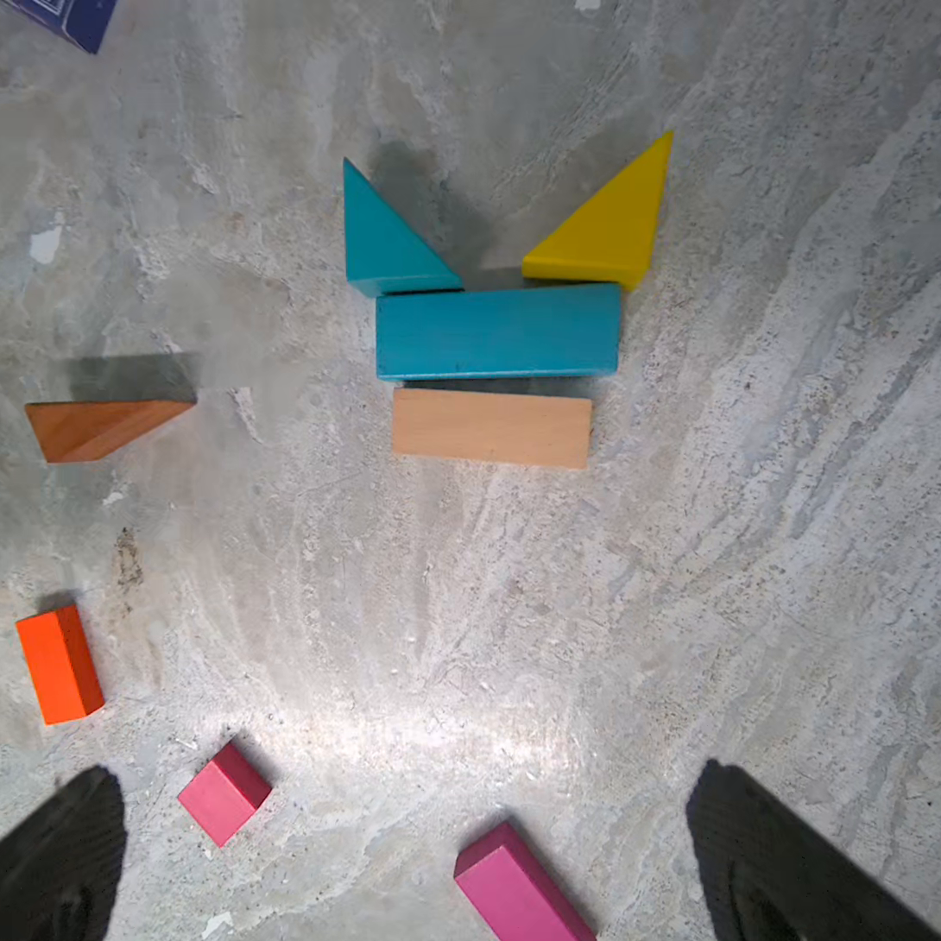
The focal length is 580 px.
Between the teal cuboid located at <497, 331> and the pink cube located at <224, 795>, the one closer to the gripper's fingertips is the teal cuboid.
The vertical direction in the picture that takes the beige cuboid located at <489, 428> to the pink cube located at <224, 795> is down.
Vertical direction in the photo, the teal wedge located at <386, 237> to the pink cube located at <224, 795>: down.
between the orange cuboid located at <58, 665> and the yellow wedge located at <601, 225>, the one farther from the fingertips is the orange cuboid.
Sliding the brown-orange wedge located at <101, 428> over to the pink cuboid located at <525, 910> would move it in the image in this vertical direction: down.
